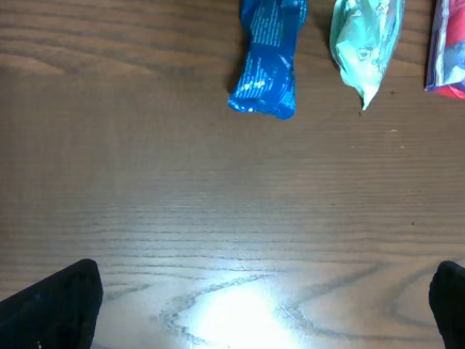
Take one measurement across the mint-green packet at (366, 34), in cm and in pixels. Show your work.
True size ≈ 5.7 cm
Endpoints: (332, 26), (397, 42)
Size in the image = √((397 - 332)² + (42 - 26)²) = 67 px
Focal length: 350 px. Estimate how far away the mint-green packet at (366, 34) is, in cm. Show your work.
Depth = focal length · true size / size in the image = 350 · 5.7 / 67 = 29.8 cm
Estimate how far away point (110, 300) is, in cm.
29.4
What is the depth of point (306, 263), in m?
0.319
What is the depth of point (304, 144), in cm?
31.4
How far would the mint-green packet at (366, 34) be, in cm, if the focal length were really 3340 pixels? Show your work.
Depth = focal length · true size / size in the image = 3340 · 5.7 / 67 = 284.1 cm
